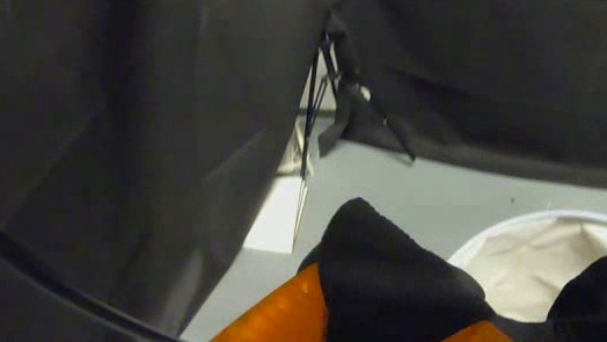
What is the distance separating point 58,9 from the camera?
410mm

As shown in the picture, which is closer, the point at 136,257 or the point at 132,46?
the point at 132,46

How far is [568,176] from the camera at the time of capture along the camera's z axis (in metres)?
0.755

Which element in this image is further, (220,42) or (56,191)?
(220,42)

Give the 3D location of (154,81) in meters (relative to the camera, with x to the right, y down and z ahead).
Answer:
(-0.288, -0.176, 0.647)

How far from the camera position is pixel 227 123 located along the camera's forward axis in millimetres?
808

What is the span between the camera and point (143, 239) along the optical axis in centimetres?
71.0

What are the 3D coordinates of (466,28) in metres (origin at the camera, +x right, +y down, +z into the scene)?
(0.351, -0.340, 0.686)

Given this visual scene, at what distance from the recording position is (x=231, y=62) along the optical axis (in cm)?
76.0

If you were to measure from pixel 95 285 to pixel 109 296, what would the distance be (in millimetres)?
49

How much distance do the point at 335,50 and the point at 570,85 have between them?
1.814ft

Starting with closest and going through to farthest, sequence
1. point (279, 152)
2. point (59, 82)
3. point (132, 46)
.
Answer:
point (59, 82), point (132, 46), point (279, 152)

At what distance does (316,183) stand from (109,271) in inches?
20.21

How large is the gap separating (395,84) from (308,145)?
274 millimetres

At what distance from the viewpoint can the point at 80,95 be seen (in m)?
0.507

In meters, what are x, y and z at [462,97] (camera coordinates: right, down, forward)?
(0.367, -0.181, 0.780)

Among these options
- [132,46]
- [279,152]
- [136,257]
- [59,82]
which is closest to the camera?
[59,82]

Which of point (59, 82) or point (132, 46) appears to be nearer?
point (59, 82)

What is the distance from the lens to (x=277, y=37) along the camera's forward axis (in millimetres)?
796

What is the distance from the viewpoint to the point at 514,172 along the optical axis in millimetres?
797

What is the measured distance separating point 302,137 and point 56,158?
0.564 metres

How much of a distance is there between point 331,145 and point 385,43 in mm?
304

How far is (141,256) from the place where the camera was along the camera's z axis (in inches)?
28.06
